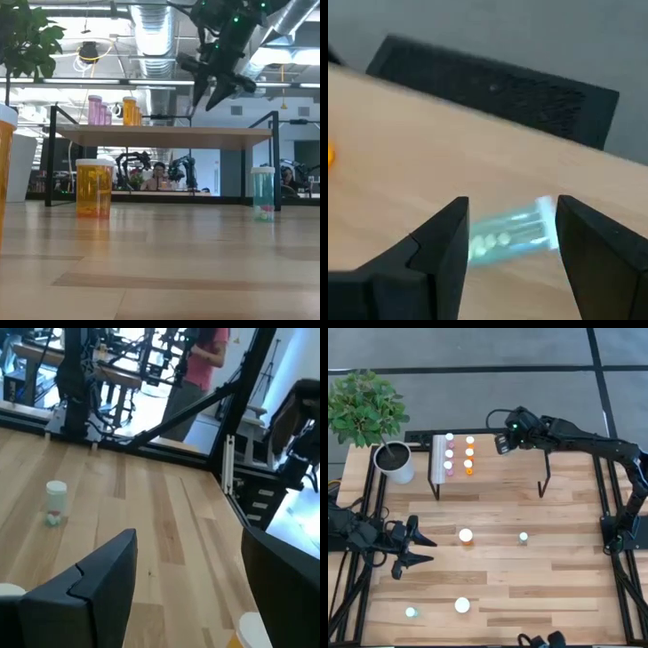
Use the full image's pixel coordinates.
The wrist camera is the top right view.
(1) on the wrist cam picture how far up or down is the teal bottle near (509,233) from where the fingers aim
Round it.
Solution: Down 5 cm
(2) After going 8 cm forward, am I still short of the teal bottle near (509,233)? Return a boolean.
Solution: False
